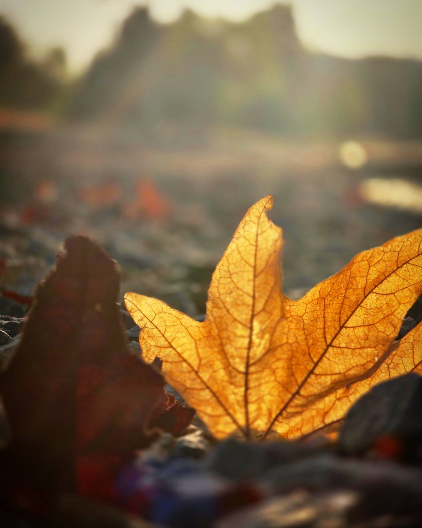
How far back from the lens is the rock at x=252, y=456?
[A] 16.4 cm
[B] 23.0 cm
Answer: [B] 23.0 cm
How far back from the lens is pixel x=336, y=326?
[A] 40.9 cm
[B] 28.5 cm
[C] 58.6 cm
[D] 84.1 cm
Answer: [B] 28.5 cm
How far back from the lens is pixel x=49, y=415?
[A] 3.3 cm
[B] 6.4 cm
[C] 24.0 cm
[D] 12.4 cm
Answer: [C] 24.0 cm
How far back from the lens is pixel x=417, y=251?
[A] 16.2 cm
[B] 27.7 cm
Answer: [B] 27.7 cm
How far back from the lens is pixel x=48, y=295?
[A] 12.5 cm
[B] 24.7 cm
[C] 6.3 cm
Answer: [B] 24.7 cm
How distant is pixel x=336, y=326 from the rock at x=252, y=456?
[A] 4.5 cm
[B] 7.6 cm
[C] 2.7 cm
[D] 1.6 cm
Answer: [B] 7.6 cm
